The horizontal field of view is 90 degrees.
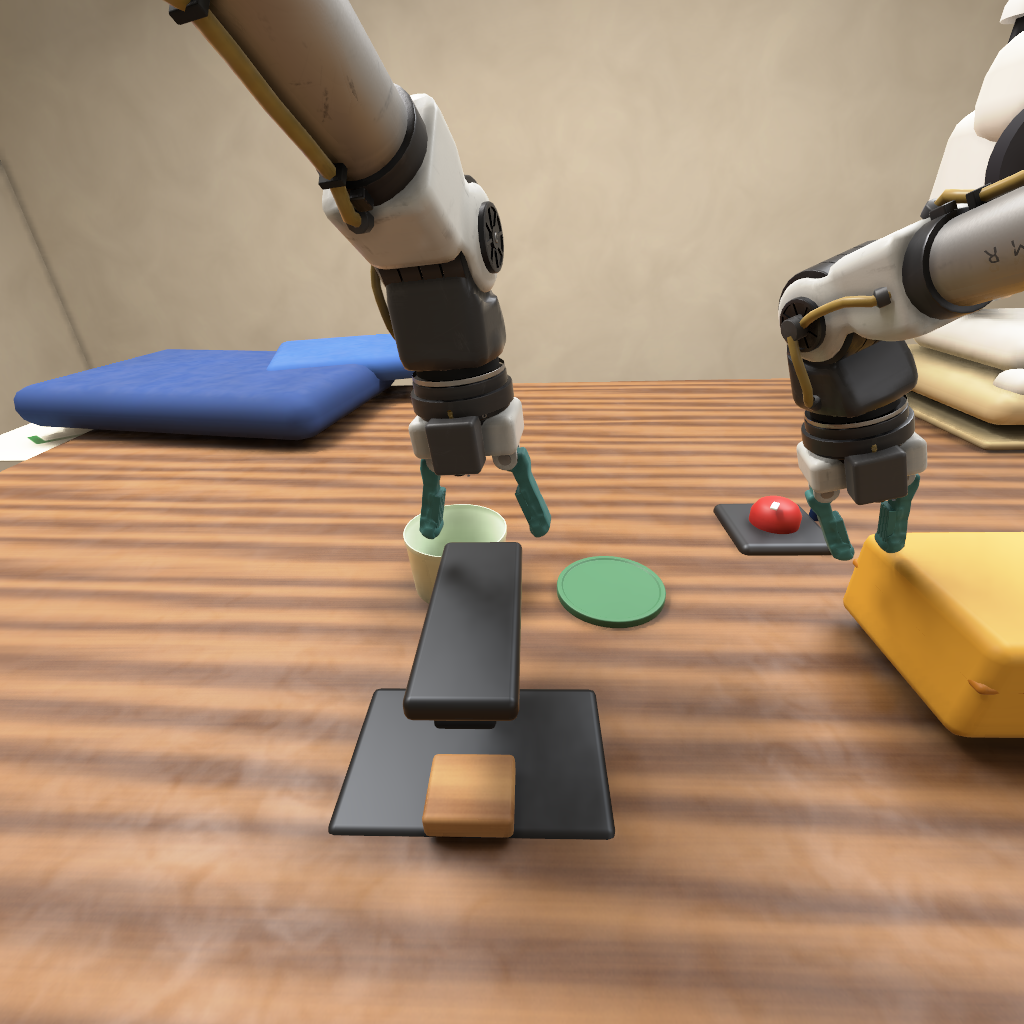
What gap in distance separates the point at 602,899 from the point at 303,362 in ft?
3.73

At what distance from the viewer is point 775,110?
2628 mm

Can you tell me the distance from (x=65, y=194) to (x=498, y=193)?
2.50 m

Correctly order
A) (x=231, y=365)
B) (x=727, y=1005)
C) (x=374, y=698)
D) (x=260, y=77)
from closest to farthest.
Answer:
(x=260, y=77) → (x=727, y=1005) → (x=374, y=698) → (x=231, y=365)

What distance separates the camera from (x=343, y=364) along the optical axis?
1.15 m

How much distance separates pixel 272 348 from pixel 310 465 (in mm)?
2860

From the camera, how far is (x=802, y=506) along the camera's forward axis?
0.72 m

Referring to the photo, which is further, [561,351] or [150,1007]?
[561,351]

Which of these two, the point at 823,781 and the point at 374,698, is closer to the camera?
the point at 823,781

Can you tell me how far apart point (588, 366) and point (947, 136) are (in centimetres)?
216.2

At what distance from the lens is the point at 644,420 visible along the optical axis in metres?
1.06

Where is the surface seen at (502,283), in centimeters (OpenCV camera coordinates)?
(-5.8, -138.8, 306.7)

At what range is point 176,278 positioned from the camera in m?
3.11

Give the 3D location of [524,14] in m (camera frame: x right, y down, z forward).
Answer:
(0.061, -2.440, 2.477)

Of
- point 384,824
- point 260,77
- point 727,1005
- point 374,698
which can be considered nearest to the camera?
point 260,77

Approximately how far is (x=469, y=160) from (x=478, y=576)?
3094 mm

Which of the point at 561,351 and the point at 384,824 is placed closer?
the point at 384,824

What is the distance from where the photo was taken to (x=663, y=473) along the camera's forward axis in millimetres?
830

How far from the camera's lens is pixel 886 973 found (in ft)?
0.89

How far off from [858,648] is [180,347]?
3.97m

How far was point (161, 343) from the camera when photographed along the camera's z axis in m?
3.30

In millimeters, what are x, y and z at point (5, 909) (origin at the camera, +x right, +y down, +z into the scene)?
(-310, 243, 309)

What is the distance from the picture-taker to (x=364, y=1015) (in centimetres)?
26.2
